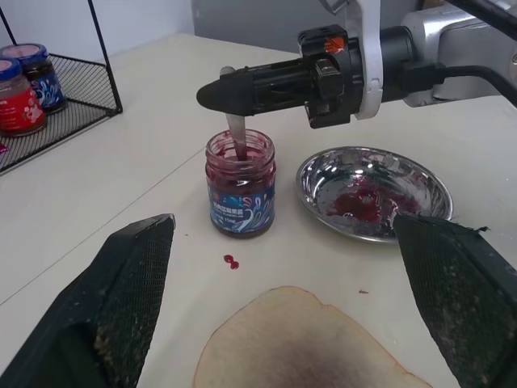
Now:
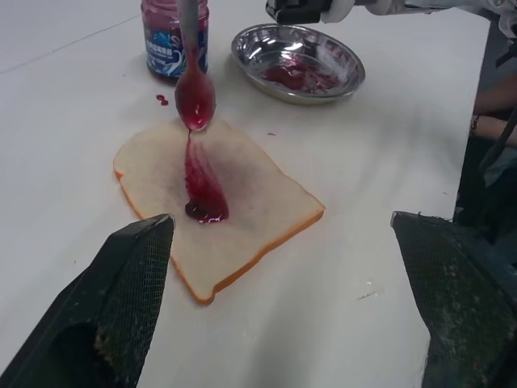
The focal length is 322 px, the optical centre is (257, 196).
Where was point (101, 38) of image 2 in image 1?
[158, 189]
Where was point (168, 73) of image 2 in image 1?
[238, 230]
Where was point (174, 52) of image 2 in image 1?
[245, 211]
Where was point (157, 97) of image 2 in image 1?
[226, 258]
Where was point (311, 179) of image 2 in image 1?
[432, 360]
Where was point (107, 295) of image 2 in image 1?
on the gripper
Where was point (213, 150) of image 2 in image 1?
[309, 342]
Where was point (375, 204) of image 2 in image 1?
out of view
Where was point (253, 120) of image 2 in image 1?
[337, 275]
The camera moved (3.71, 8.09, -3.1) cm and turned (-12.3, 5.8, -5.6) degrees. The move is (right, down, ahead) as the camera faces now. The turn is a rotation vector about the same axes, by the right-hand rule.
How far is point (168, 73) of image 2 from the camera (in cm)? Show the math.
In image 1: (238, 230)
Lens distortion: small
Without the rotation = (238, 230) rotated by (12.3, -5.8, 5.6) degrees = (205, 157)
Shift in y = 157 - 73 = 84 px
Pixels from centre = 157 - 196 = -39 px
Depth = (focal length * move down - pixels from centre * move ahead) / shift = (322 * 8.09 - (-39) * (-3.1)) / 84 = (2604.98 - 120.9) / 84 = 2484.08 / 84 = 29.6 cm
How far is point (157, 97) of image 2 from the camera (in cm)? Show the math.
In image 1: (226, 258)
Lens distortion: small
Without the rotation = (226, 258) rotated by (12.3, -5.8, 5.6) degrees = (191, 184)
Shift in y = 184 - 97 = 87 px
Pixels from centre = 184 - 196 = -12 px
Depth = (focal length * move down - pixels from centre * move ahead) / shift = (322 * 8.09 - (-12) * (-3.1)) / 87 = (2604.98 - 37.2) / 87 = 2567.78 / 87 = 29.5 cm
